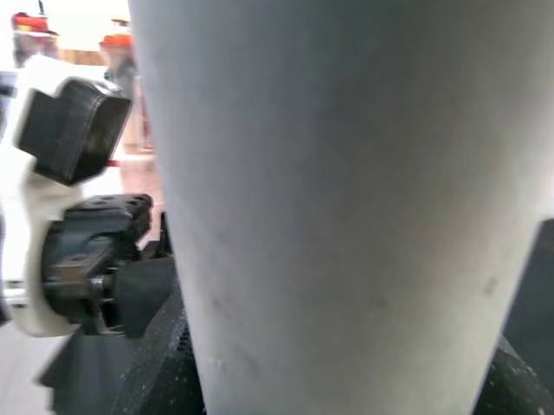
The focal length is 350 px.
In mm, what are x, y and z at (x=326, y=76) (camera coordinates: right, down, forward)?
(6, -15, 41)

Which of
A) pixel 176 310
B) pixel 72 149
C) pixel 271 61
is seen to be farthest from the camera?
pixel 72 149

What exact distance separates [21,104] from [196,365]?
0.112 metres

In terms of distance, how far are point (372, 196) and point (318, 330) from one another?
2.3 centimetres

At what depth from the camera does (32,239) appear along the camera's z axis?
13.5 centimetres

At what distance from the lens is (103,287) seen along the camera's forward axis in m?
0.136

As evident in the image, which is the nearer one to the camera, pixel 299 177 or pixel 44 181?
pixel 299 177

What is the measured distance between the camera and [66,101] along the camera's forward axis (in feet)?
0.406

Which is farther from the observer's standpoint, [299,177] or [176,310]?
[176,310]

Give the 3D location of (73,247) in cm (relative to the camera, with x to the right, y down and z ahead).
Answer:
(-7.9, 1.7, 13.7)

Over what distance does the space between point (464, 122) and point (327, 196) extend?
19 millimetres

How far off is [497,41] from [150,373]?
0.071 metres

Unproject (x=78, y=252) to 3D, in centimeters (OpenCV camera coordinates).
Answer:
(-7.6, 1.9, 13.6)

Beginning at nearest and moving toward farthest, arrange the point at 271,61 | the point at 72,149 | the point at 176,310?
the point at 271,61
the point at 176,310
the point at 72,149

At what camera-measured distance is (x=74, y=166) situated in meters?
0.131

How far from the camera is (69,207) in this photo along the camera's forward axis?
147 millimetres

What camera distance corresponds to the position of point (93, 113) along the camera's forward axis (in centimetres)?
12.5

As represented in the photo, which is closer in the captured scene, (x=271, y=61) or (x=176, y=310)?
(x=271, y=61)

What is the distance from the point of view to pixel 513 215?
0.051m

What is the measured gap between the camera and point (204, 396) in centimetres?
6.5

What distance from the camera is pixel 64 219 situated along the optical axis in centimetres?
14.3

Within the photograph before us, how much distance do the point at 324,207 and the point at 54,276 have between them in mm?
129

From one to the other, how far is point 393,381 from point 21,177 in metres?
0.134
